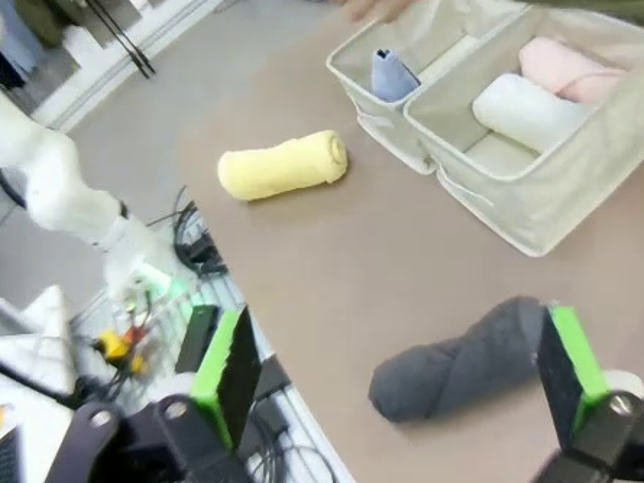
### distance camera the box at x=528, y=194
Approximately 53.8 cm.

### Determine whether the yellow roll at x=307, y=161 is wider than 13 cm. True or false?
false

### Compute the depth of the dark grey roll at x=433, y=381 in camera coordinates.
The camera is 49.2 cm from the dark grey roll at x=433, y=381.

